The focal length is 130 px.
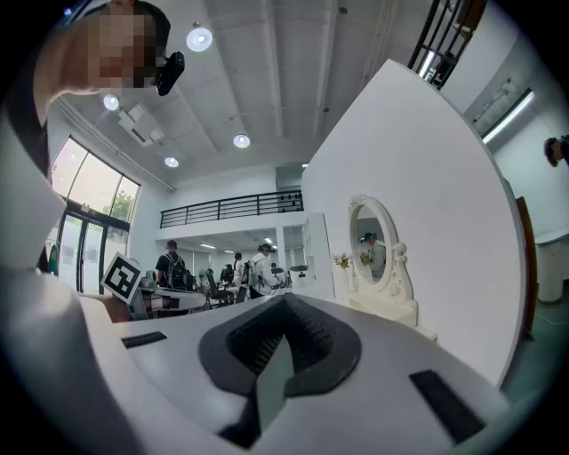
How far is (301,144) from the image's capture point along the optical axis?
5035 mm

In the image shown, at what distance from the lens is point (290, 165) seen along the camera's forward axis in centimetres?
503.5

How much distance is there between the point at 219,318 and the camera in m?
0.066

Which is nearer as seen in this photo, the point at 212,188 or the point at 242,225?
the point at 242,225

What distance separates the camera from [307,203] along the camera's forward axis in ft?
11.691

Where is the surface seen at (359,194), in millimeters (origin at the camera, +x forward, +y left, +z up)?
(976, -588, 278)

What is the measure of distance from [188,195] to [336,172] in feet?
18.846

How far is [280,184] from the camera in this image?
5082mm

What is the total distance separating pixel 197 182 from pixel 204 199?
1.039 meters

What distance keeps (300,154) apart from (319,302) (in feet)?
18.768

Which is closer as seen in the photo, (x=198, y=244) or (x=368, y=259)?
(x=368, y=259)

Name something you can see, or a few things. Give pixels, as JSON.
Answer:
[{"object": "mirror", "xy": [373, 241]}]

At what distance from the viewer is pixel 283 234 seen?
4107 millimetres

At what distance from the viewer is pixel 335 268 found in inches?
66.28

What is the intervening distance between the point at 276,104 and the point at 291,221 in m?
3.897

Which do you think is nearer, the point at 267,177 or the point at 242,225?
the point at 242,225

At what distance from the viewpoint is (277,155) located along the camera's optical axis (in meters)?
4.898

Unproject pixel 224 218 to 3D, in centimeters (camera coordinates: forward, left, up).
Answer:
(440.3, 212.0, 37.6)
